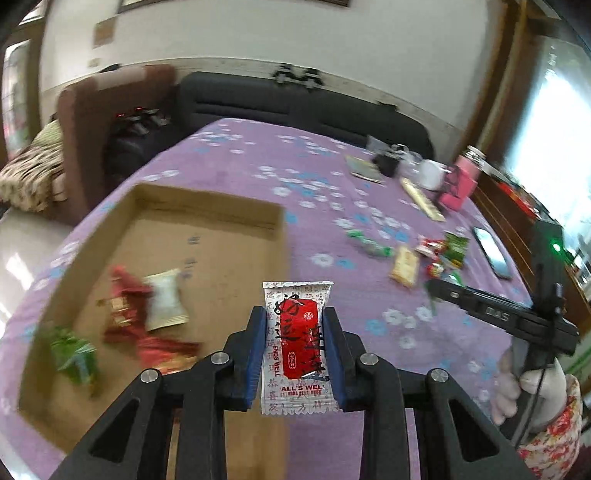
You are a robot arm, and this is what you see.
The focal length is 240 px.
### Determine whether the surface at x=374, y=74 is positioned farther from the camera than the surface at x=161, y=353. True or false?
True.

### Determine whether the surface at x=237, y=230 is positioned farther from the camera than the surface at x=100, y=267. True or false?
True.

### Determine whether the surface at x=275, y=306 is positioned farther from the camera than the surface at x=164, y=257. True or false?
False.

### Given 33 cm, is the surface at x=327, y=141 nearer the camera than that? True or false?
False.

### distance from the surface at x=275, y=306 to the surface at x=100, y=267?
21.4 cm.

